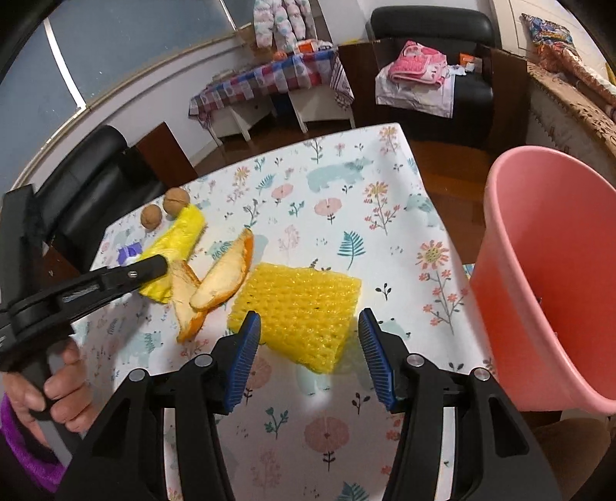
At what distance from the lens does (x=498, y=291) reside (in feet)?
0.312

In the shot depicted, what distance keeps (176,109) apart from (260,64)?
0.735 meters

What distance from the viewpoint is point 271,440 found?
101 mm

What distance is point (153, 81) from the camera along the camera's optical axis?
42.88 inches

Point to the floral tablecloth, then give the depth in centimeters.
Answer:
[346, 185], 20.7 centimeters

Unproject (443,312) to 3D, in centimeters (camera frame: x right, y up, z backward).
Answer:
(7.4, -3.2, -11.3)

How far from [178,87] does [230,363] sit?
2084mm

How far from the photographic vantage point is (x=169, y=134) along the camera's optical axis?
81.9 centimetres

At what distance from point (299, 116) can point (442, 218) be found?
1.118 meters

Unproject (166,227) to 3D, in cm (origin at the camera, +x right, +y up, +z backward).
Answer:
(-18.4, 3.4, -26.5)

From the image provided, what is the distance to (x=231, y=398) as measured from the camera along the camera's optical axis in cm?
6.5

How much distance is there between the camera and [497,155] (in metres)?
0.811

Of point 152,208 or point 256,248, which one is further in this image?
point 152,208

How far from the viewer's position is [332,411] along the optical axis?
0.105 meters

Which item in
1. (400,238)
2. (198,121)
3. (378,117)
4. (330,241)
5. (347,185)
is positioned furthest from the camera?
(198,121)

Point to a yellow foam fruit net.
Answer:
(300, 304)

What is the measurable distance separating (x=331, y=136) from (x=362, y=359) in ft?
0.773

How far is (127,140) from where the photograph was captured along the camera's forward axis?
1139 millimetres

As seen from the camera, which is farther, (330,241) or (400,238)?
(330,241)
